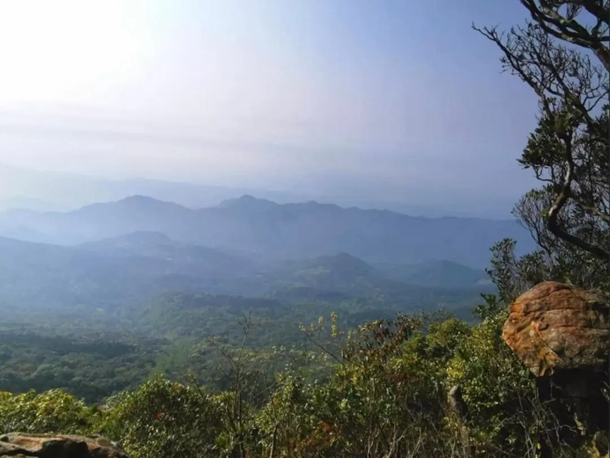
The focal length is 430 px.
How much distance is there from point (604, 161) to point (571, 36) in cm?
262

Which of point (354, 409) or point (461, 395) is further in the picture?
point (461, 395)

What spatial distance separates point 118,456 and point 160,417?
4.33 meters

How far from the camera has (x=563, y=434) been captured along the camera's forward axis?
707 cm

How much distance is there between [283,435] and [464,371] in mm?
3599

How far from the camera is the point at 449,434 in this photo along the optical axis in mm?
7402

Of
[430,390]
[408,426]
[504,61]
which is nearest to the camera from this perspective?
[408,426]

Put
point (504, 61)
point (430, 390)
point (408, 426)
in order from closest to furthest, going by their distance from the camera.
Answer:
1. point (408, 426)
2. point (504, 61)
3. point (430, 390)

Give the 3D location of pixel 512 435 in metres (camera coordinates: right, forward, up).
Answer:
(3.59, 7.49, -3.57)

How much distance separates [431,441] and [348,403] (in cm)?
152

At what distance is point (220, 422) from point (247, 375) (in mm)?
1612

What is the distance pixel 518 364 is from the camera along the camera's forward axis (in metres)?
7.63

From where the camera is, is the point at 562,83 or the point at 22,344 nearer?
the point at 562,83

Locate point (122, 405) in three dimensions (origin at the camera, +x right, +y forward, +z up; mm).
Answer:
(-4246, 10062, -4115)

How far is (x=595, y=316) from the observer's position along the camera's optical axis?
269 inches

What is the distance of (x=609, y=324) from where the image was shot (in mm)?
5711

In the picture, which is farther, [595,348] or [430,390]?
[430,390]

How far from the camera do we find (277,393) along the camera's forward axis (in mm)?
8617

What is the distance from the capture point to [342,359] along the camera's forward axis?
313 inches

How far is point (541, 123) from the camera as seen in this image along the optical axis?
7391 millimetres

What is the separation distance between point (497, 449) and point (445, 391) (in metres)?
2.41

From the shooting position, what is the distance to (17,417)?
25.4 feet

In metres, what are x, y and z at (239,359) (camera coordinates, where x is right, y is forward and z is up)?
(-1.19, 7.90, -2.38)
